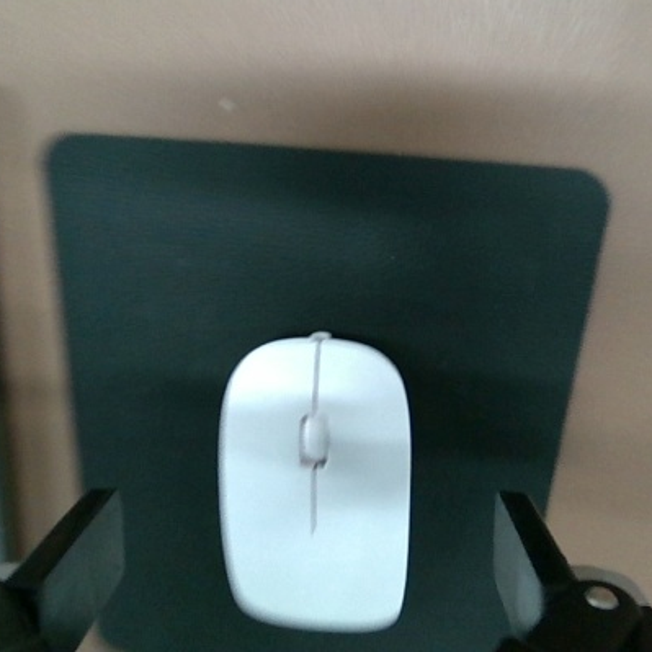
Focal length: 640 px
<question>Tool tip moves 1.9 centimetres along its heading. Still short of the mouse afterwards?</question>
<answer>yes</answer>
